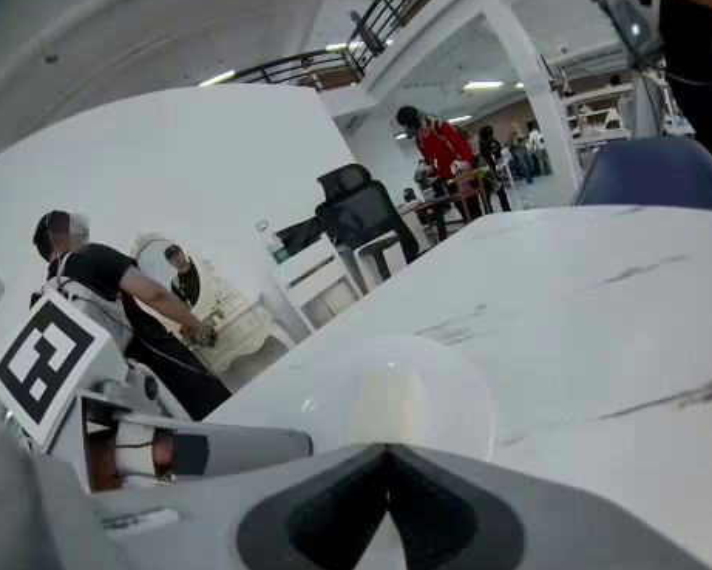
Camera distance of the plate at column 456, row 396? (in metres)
About 0.13 m
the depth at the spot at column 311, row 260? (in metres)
About 1.18 m
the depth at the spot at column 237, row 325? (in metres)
About 1.30 m
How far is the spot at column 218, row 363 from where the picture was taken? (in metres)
About 1.26 m
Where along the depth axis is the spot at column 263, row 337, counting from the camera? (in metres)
About 1.34 m
